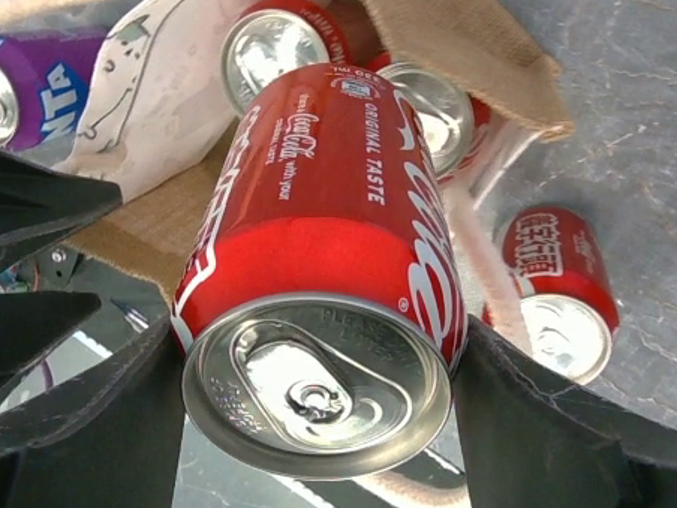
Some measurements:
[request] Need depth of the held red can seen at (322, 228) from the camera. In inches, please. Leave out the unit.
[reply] 4.4
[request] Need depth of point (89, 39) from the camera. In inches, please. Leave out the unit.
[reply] 14.6
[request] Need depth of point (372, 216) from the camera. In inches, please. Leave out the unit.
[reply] 4.6
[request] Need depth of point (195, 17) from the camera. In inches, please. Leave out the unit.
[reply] 10.5
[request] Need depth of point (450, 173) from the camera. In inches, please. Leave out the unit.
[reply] 10.2
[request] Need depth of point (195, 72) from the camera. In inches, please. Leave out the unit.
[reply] 11.9
